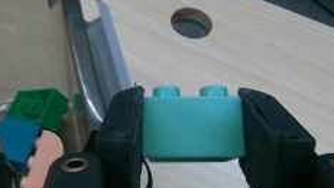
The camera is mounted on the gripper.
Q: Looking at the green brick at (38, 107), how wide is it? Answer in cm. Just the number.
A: 3.0
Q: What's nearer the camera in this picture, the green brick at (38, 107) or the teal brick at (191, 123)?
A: teal brick
